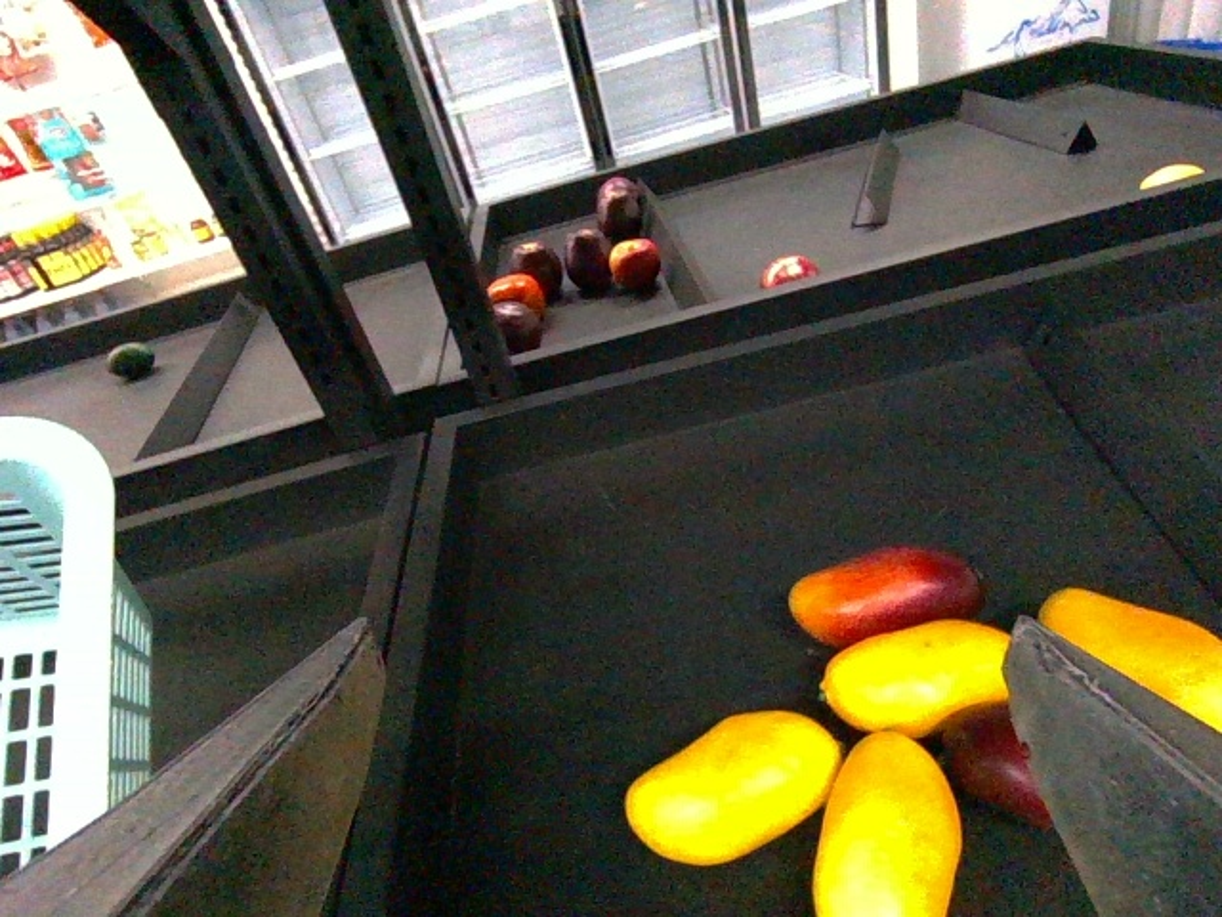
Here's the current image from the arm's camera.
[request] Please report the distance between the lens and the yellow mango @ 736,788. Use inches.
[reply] 16.3
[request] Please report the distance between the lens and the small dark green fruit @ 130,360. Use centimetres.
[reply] 141.0
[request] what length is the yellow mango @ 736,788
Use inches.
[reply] 4.7
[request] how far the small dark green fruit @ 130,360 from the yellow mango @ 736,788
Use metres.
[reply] 1.438
